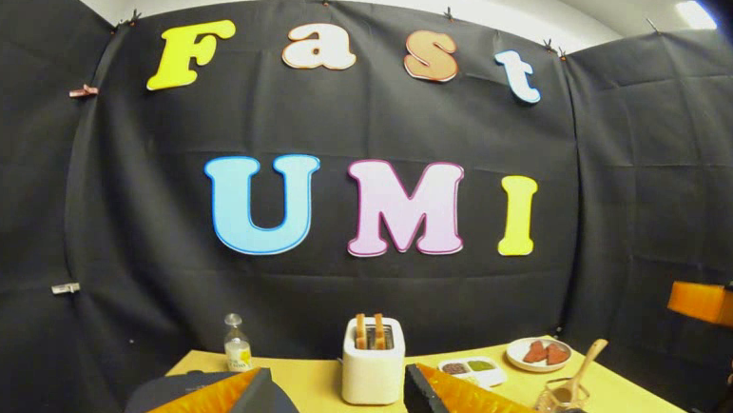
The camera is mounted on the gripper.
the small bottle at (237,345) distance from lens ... 23.3 inches
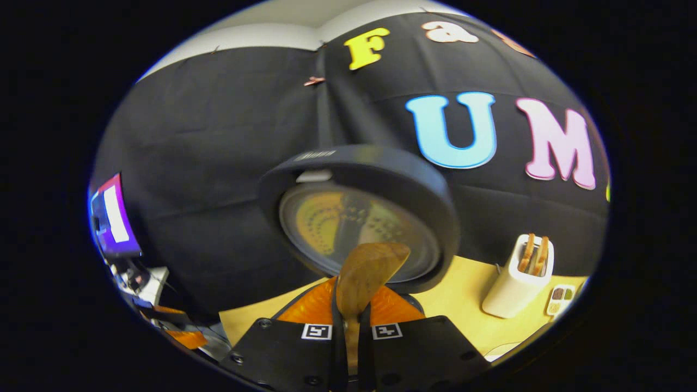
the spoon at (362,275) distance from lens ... 3.7 inches
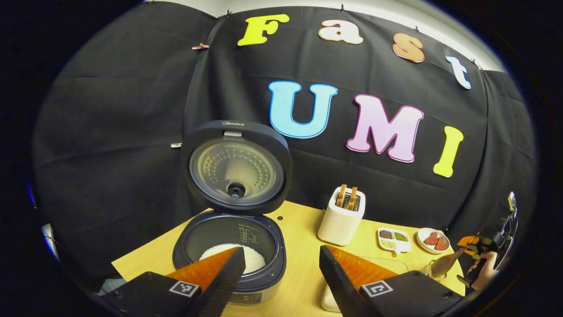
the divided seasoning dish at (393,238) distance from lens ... 19.7 inches
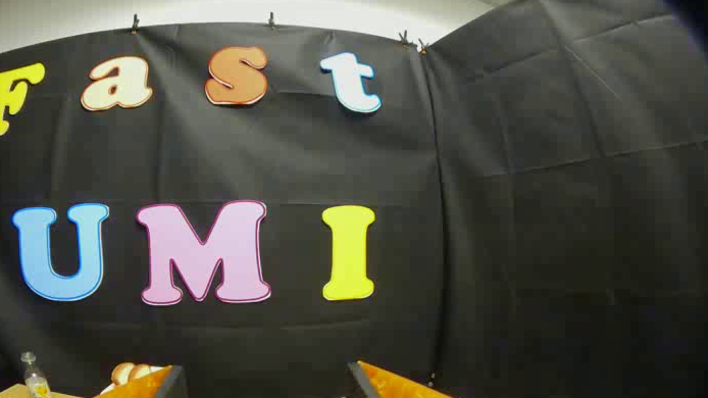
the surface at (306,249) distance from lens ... 36.3 inches
